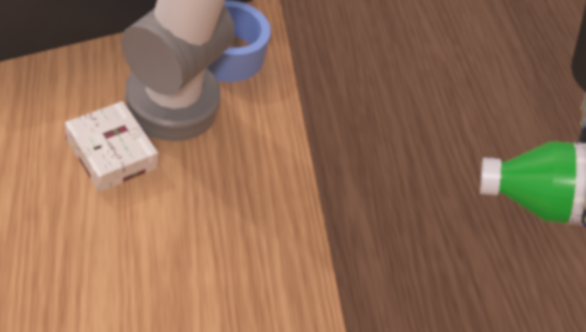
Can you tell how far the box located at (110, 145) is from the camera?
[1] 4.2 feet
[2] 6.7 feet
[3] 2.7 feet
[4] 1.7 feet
[3] 2.7 feet
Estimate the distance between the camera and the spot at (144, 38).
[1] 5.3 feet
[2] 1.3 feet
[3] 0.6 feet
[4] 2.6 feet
[4] 2.6 feet
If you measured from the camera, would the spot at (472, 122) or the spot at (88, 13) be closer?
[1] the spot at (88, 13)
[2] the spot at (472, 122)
[1] the spot at (88, 13)
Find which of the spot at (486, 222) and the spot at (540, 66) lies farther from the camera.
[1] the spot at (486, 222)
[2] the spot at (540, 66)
[2] the spot at (540, 66)
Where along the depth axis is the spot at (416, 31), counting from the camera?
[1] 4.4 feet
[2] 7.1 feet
[2] 7.1 feet
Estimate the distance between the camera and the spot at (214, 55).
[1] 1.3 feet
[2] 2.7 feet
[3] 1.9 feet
[2] 2.7 feet
